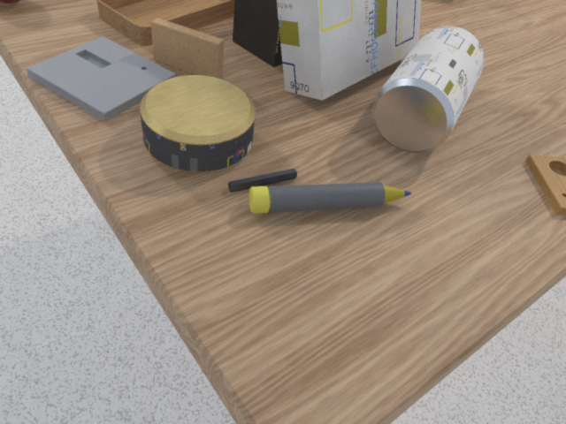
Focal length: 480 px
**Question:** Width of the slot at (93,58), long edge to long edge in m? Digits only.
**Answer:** 0.011

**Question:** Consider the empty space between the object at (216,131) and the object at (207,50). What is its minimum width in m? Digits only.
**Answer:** 0.043

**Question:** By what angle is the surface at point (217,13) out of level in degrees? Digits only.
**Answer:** 90

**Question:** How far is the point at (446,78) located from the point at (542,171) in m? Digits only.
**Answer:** 0.117

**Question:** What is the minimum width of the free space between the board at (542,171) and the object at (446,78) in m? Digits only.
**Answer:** 0.069

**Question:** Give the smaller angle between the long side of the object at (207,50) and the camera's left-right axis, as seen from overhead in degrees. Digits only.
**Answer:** 22

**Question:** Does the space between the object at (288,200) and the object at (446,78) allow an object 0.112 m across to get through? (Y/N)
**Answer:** N

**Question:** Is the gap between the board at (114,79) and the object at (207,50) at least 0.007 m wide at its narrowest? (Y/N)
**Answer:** Y

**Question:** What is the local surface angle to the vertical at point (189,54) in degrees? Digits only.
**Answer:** 0

